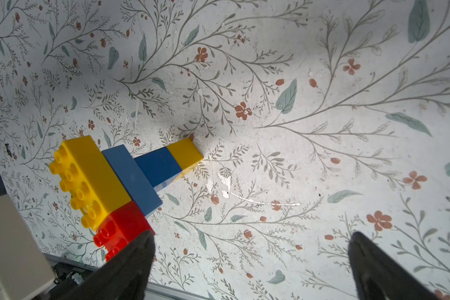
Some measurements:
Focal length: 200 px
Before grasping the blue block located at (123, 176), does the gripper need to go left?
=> Yes
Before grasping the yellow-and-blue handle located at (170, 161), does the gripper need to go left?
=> Yes
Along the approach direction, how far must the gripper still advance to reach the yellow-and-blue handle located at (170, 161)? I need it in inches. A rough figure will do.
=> 4 inches from the fingertips.
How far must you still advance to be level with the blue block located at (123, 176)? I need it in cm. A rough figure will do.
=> Estimated 7 centimeters.
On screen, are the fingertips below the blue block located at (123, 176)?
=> Yes.
